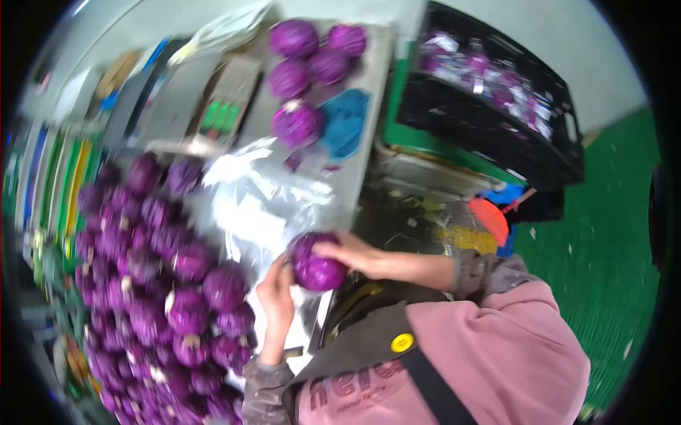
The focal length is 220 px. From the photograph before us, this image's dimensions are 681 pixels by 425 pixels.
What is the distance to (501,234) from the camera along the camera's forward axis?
42.70 inches

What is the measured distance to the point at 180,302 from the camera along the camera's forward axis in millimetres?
342

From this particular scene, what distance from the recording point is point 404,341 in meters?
0.203

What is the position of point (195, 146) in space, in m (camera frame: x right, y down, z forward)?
(-0.364, -0.188, 0.467)

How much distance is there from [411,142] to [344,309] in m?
0.563

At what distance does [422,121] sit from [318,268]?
0.463 m

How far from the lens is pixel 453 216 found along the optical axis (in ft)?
4.035

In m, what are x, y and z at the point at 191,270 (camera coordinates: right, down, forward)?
(-0.325, 0.122, 0.411)

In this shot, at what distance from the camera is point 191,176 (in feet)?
1.583

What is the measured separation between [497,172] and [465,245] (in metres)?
0.694

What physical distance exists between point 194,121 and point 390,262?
1.882 feet

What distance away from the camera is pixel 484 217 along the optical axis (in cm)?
111.0

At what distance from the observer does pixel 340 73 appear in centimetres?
45.8

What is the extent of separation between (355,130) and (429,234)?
2.997 feet

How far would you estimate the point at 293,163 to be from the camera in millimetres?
506

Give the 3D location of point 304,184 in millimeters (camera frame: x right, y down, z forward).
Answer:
(-70, -79, 513)

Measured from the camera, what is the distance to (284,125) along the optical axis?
1.402 feet

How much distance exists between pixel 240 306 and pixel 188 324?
0.134 metres
